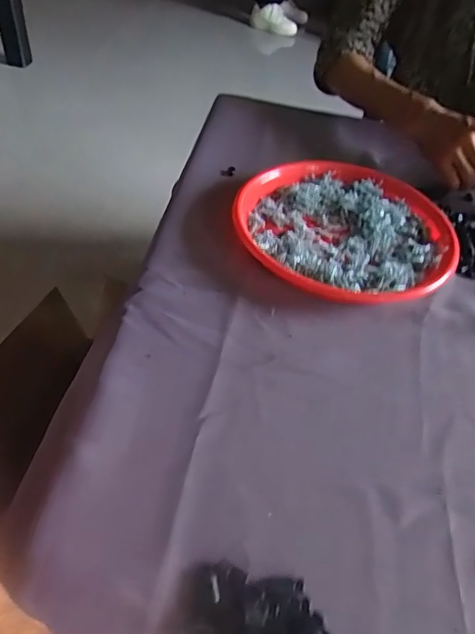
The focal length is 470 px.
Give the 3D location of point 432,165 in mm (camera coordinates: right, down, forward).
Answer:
(246, -192, 601)

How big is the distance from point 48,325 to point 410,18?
0.71 metres

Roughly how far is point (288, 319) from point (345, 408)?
0.344 feet

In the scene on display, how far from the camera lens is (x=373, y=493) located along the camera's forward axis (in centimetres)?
33.7

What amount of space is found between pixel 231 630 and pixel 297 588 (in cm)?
4.5

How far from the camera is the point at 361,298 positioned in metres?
0.45

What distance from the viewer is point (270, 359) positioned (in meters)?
0.41

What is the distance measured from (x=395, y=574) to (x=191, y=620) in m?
0.13

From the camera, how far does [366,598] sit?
11.59 inches

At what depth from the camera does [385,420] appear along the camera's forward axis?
377 mm

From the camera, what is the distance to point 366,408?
1.252ft

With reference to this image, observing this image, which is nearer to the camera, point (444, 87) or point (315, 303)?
point (315, 303)

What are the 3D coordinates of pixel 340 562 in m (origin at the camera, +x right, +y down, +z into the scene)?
(0.067, 0.159, 0.307)

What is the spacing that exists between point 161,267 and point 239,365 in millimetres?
134

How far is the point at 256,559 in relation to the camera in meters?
0.30

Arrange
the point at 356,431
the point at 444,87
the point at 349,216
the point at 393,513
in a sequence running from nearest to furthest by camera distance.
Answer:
the point at 393,513 < the point at 356,431 < the point at 349,216 < the point at 444,87

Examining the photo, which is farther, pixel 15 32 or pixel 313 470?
pixel 15 32

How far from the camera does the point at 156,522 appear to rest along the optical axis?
1.017ft

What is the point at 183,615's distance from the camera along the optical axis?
275 mm

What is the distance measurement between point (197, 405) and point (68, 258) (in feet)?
3.29

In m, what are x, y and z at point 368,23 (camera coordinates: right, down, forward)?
(0.186, -0.417, 0.673)

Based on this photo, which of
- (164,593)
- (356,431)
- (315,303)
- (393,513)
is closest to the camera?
(164,593)
